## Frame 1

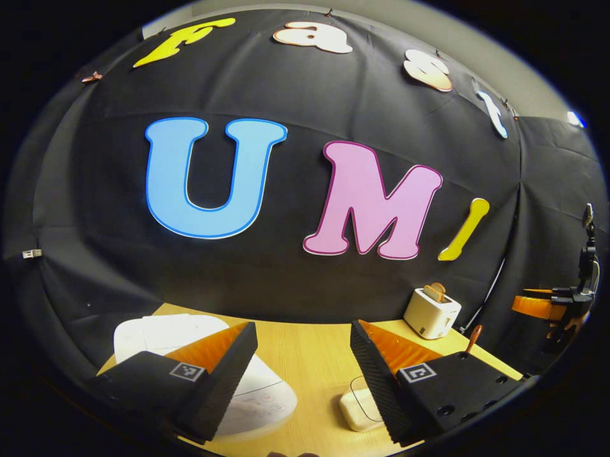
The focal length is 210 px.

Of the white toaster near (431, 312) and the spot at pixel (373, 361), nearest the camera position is the spot at pixel (373, 361).
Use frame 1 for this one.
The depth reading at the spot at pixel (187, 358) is 8 centimeters.
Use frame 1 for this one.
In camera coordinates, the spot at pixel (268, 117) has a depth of 38 centimeters.
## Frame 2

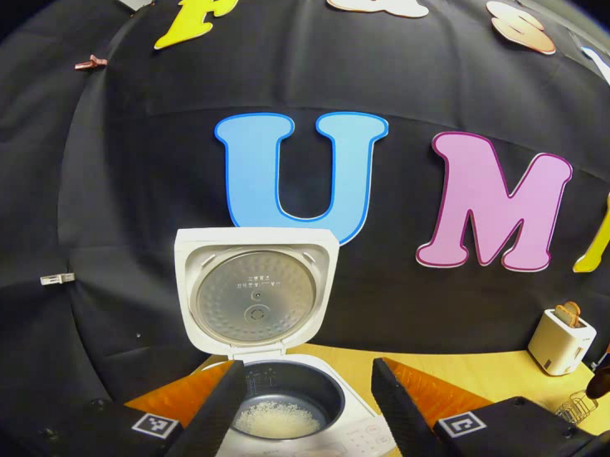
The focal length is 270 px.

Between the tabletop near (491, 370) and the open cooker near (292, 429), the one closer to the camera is the open cooker.
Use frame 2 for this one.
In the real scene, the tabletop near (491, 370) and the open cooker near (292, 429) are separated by 57 centimeters, point to point.
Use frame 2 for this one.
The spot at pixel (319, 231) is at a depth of 41 centimeters.
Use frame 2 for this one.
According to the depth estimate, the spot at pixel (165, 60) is 47 centimeters from the camera.
